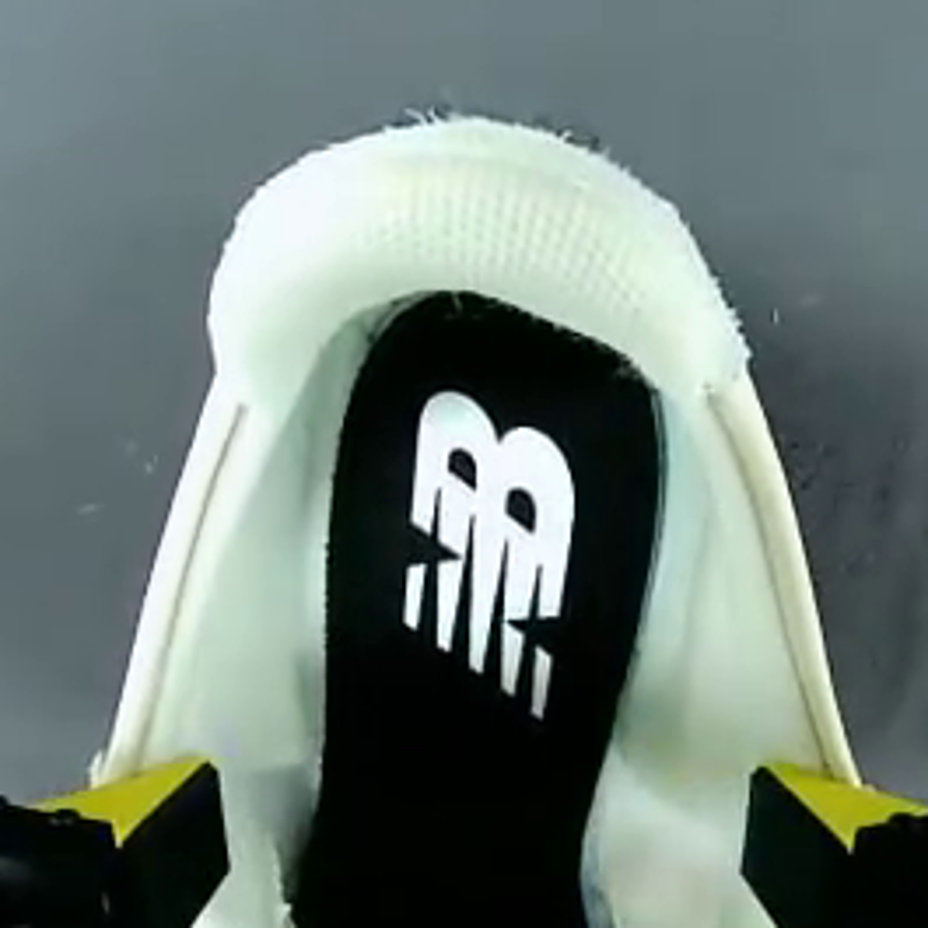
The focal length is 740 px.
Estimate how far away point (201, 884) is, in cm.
9.1
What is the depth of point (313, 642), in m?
0.13
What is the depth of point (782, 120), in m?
0.15
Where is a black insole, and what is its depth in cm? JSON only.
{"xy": [492, 527], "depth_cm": 12.8}
